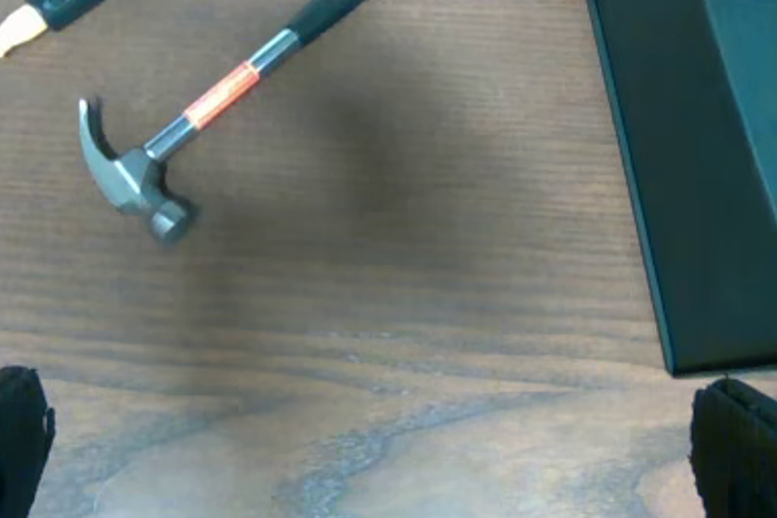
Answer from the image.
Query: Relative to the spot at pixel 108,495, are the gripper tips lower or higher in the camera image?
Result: Higher.
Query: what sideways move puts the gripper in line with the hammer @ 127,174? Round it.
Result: 4 in left.
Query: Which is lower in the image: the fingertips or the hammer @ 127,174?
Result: The fingertips.
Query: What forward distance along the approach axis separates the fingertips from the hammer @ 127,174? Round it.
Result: 6 in.
